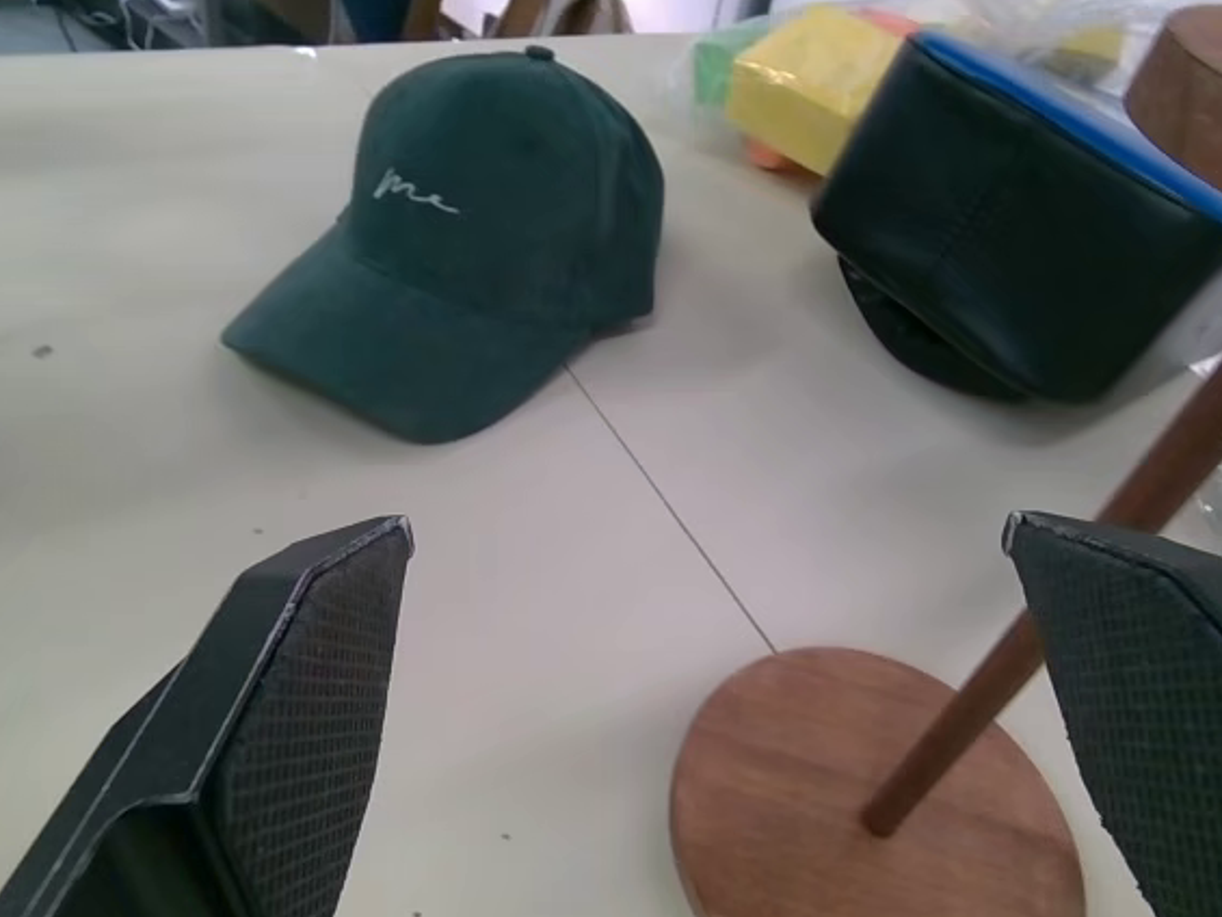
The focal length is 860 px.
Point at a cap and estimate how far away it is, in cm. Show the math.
Position in the image: (470, 236)
Endpoints: (352, 175), (601, 336)
Apparent span = sqrt((601 - 352)**2 + (336 - 175)**2) = 297 px
Real span ~ 15.3 cm
Depth = focal length * real span / apparent span = 860 * 15.3 / 297 = 44.3 cm
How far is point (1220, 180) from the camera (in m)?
0.136
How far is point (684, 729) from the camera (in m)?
0.315
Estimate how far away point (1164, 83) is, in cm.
14.2
